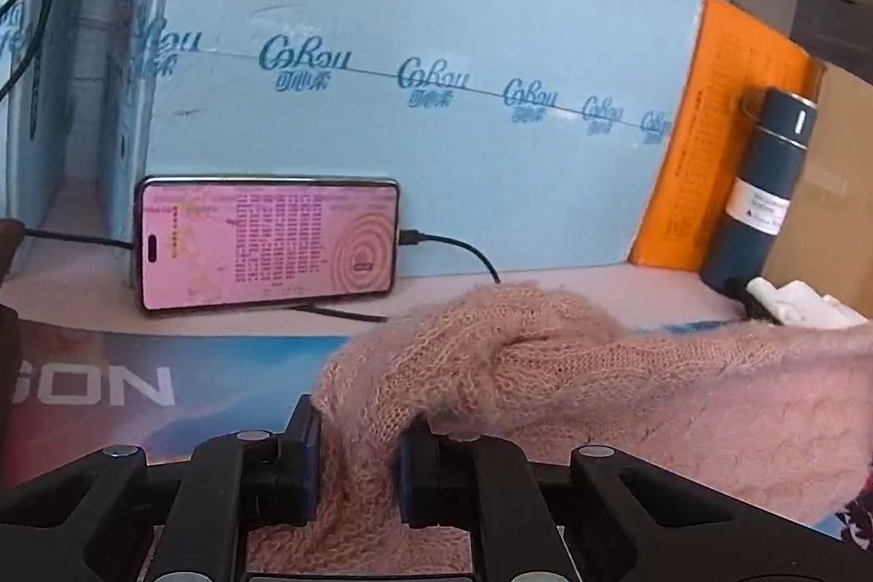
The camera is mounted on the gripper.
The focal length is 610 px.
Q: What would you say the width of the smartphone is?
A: 7.2 cm
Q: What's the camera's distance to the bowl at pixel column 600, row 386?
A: bowl not visible
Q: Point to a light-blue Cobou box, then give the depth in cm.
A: column 403, row 57, 33.9 cm
